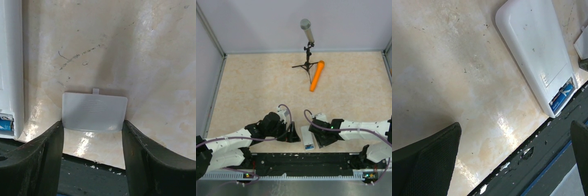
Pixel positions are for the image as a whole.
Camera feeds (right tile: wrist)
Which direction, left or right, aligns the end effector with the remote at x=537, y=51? right
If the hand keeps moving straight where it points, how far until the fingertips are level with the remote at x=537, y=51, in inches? 2.2in
